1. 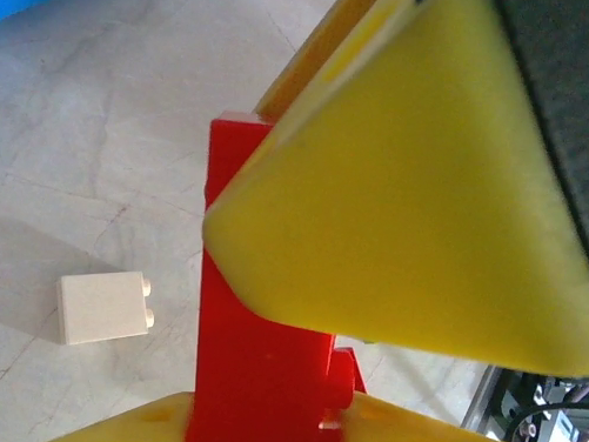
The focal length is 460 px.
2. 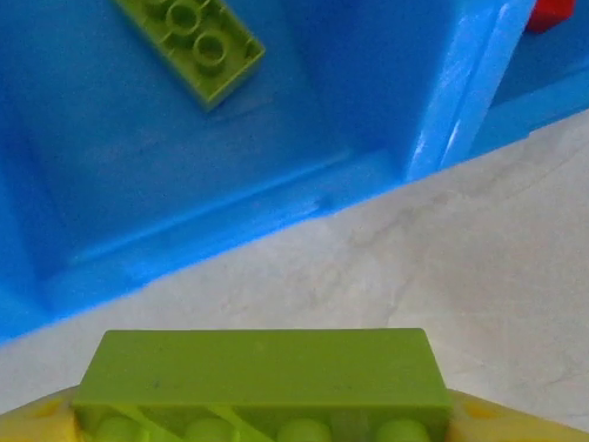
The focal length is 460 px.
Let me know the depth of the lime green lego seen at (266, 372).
about 0.08 meters
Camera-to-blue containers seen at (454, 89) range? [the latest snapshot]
about 0.13 meters
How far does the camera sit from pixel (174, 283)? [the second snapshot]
about 0.21 meters
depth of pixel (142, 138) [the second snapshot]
about 0.20 meters
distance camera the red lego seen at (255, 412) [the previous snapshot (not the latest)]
about 0.07 meters
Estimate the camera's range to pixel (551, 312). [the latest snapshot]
about 0.24 meters
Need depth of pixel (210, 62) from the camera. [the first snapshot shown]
about 0.30 meters
